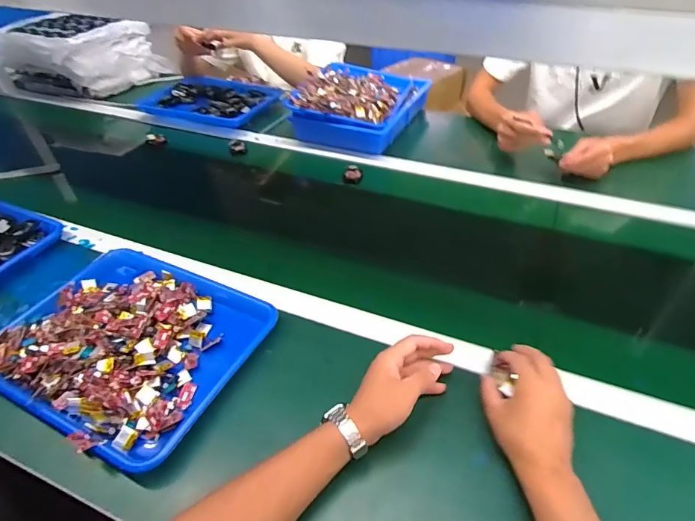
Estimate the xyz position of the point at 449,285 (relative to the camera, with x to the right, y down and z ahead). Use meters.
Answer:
(0.342, 0.083, 1.377)

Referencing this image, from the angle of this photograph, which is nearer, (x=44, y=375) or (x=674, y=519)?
(x=674, y=519)

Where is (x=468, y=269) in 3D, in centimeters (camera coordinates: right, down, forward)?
(39.5, 3.0, 134.4)

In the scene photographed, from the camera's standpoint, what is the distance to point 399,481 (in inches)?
17.19

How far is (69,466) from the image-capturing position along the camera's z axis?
65.0 cm

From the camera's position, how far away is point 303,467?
40.9 centimetres

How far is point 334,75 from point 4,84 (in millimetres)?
946

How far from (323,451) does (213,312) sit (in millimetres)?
283

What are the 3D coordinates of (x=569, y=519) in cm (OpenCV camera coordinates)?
(19.4, 22.5, 35.4)

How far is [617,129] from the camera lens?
3.255ft

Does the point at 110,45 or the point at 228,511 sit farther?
the point at 110,45

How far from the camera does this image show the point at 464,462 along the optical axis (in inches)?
17.41

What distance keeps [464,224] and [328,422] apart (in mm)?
985

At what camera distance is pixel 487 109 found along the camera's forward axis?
3.276ft

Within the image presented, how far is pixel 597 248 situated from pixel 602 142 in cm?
47.7

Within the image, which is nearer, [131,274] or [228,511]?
[228,511]

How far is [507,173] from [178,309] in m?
0.77

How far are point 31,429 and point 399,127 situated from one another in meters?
0.85

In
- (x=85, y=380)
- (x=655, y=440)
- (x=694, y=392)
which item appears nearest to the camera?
(x=655, y=440)

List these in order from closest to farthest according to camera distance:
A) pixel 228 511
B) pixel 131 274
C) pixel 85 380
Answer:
1. pixel 228 511
2. pixel 85 380
3. pixel 131 274

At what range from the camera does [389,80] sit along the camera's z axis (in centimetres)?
110.7

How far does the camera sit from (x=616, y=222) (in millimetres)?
1111

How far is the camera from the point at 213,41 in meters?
1.00
